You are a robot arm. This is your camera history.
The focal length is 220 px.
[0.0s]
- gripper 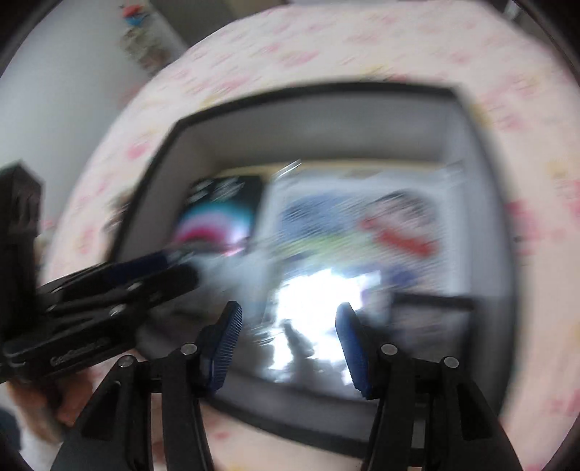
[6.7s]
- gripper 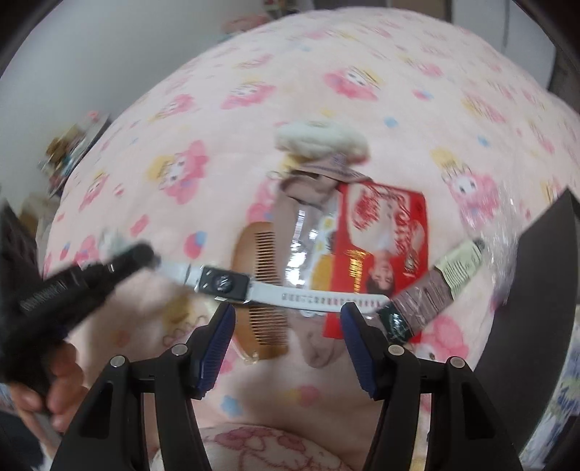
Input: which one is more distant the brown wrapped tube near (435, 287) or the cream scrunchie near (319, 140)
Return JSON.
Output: {"result": "cream scrunchie"}
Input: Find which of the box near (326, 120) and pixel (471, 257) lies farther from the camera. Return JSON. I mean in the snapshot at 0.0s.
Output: {"result": "box near (326, 120)"}
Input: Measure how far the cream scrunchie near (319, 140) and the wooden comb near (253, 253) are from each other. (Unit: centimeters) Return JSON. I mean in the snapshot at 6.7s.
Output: {"result_cm": 12.1}
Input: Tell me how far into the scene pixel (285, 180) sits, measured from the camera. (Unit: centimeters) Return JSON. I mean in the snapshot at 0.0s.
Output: {"result_cm": 21.1}
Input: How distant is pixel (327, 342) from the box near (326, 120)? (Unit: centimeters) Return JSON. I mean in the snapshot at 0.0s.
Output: {"result_cm": 19.5}
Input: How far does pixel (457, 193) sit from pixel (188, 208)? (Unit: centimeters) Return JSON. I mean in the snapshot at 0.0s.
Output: {"result_cm": 27.6}
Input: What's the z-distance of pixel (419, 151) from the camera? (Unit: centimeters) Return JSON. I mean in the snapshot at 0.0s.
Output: {"result_cm": 18.4}
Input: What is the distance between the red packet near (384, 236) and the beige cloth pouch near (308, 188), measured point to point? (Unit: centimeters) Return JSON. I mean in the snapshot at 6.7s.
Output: {"result_cm": 8.0}
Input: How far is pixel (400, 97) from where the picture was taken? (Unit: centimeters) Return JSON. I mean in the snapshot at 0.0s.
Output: {"result_cm": 14.0}
